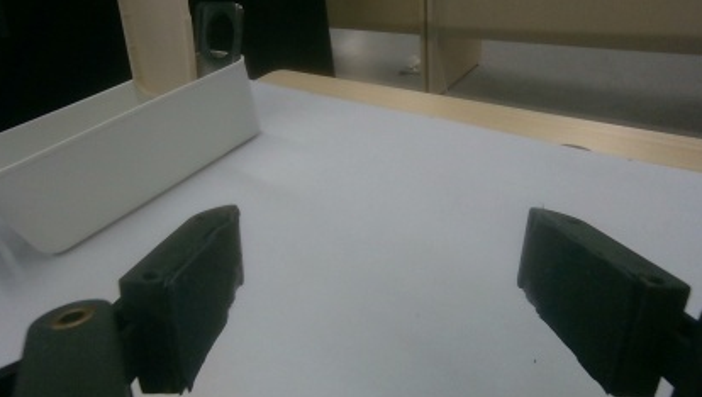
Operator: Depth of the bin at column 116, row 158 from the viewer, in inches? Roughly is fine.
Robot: Its depth is about 14 in.
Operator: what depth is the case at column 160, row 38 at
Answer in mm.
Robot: It's about 387 mm away.
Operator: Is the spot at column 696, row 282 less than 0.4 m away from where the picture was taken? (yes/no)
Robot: Yes
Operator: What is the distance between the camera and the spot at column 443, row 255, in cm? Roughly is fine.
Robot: I'd say 28 cm.
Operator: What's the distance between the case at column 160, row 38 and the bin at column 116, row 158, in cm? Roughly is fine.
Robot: 14 cm or so.
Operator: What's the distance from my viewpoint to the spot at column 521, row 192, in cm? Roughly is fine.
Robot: Its depth is about 32 cm.
